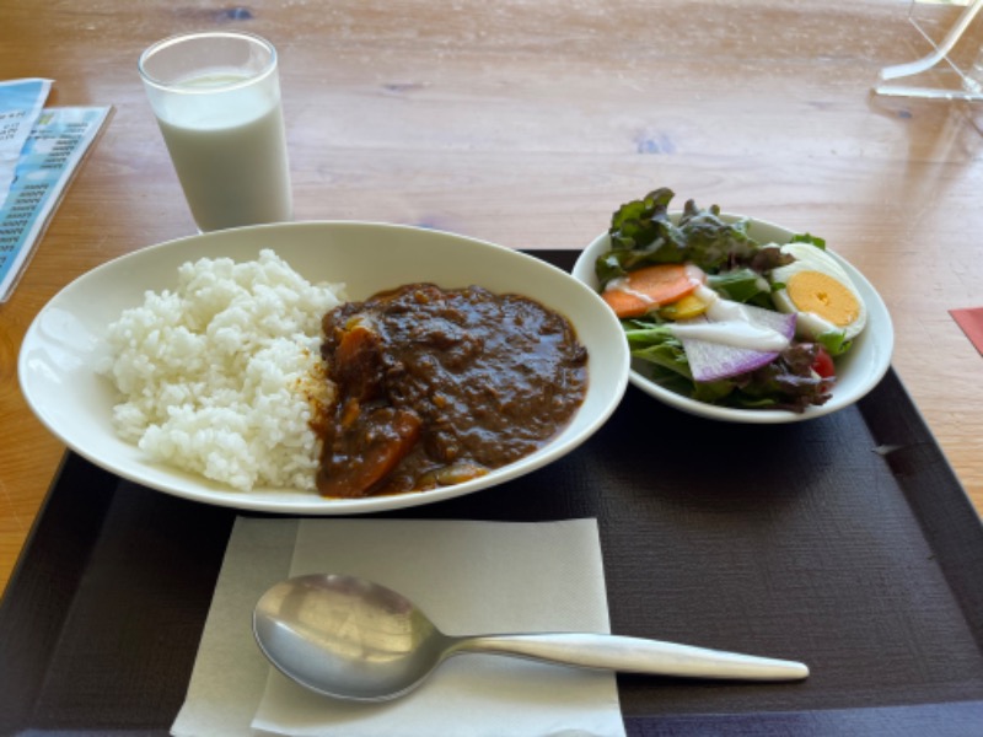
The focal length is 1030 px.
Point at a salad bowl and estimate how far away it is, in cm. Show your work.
Position in the image: (848, 365)
Endpoints: (575, 276), (890, 362)
Apparent size = √((890 − 575)² + (362 − 276)²) = 327 px
True size ≈ 14.5 cm
Distance = focal length × true size ÷ apparent size = 1030 × 14.5 ÷ 327 = 45.7 cm
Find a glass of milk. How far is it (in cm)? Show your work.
Position in the image: (223, 124)
Endpoints: (193, 33), (254, 222)
Apparent size = √((254 − 193)² + (222 − 33)²) = 199 px
True size ≈ 9.6 cm
Distance = focal length × true size ÷ apparent size = 1030 × 9.6 ÷ 199 = 49.7 cm
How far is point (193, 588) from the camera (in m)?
0.388
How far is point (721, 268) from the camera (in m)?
0.492
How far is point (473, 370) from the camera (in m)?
0.429
